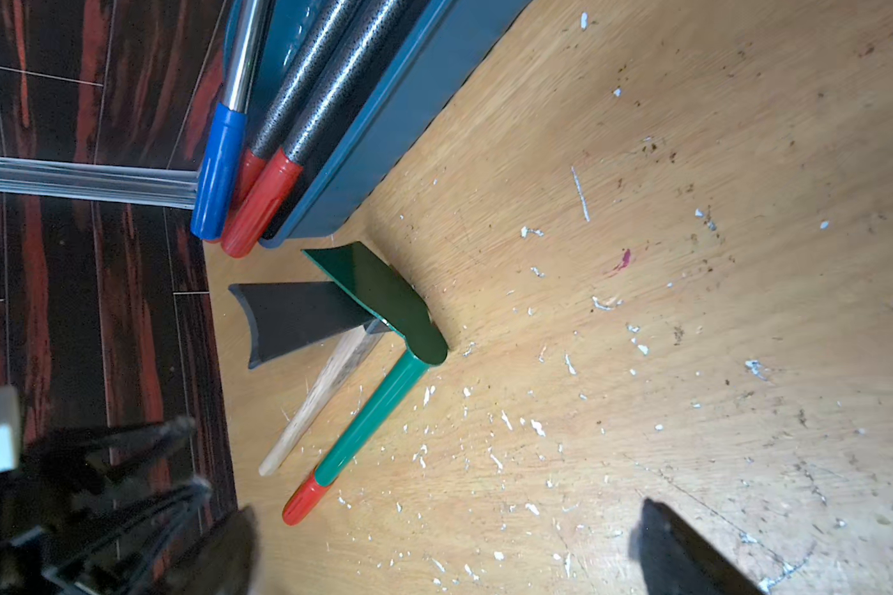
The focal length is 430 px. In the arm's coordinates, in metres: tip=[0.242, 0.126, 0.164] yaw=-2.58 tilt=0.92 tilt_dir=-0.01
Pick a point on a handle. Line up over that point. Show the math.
Handle: pixel (217, 173)
Where the gripper would land: (689, 398)
Gap right in the picture ≈ -0.325 m
Gap up in the picture ≈ 0.133 m
Picture right, in the arm's axes = (cos(yaw), sin(yaw)) = (cos(-2.58), sin(-2.58)) = (-0.846, -0.533)
Picture up, in the arm's axes = (-sin(yaw), cos(yaw)) = (0.533, -0.846)
Move = gap right × picture right + gap up × picture up = -0.325 × (-0.846, -0.533) + 0.133 × (0.533, -0.846) = (0.346, 0.061) m
New position = tip + move = (0.242, 0.126) + (0.346, 0.061) = (0.588, 0.187) m
Length of the move = √(0.346² + 0.061²) = 0.351 m
Already lined up (within 0.02 m)? 0.351 ≥ 0.02, so no
